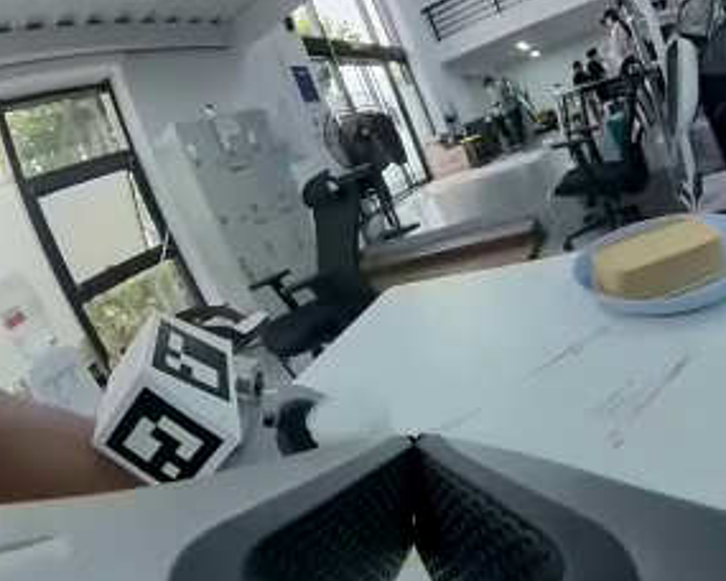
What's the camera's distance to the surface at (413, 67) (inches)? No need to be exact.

190 inches

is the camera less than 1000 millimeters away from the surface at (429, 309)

yes

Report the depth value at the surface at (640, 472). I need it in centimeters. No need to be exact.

23 centimeters

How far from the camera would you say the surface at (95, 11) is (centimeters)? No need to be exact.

215 centimeters

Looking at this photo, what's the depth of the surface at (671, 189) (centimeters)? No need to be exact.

208 centimeters

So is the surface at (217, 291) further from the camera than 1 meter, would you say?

yes

